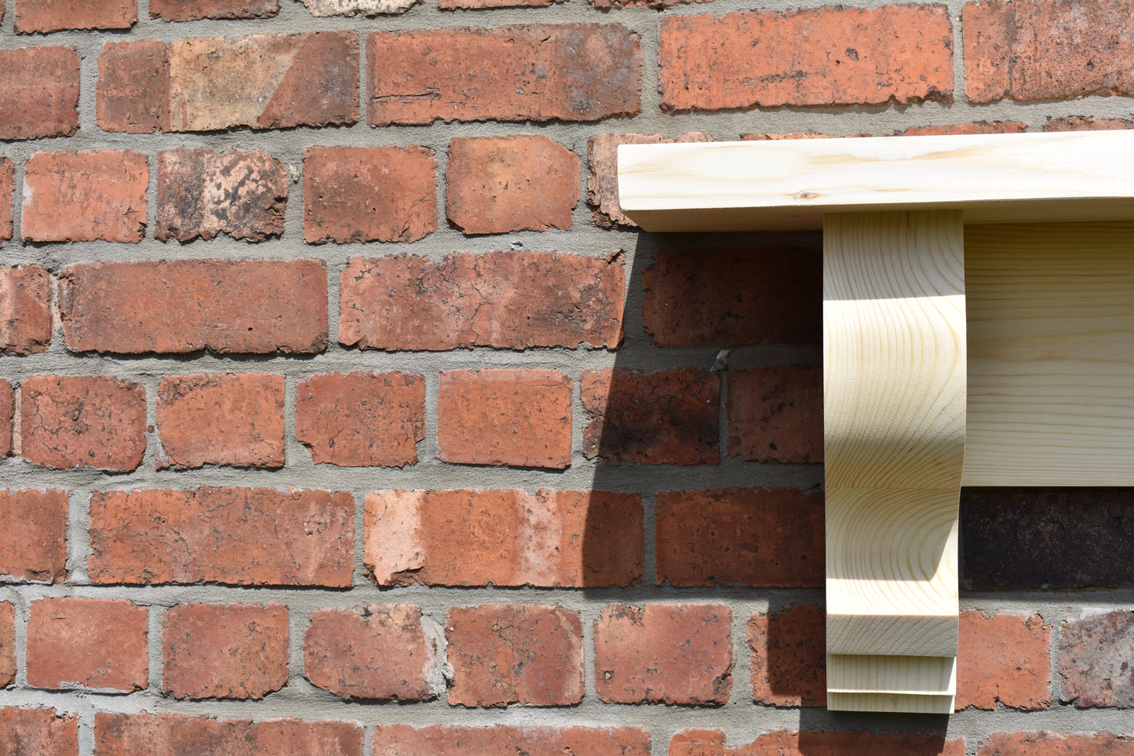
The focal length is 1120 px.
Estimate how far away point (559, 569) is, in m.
0.849
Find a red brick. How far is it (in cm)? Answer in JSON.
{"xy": [817, 743], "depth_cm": 83.3}
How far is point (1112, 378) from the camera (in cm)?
78.6
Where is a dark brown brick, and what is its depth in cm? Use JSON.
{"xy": [482, 302], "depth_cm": 85.4}
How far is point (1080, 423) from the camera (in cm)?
79.0
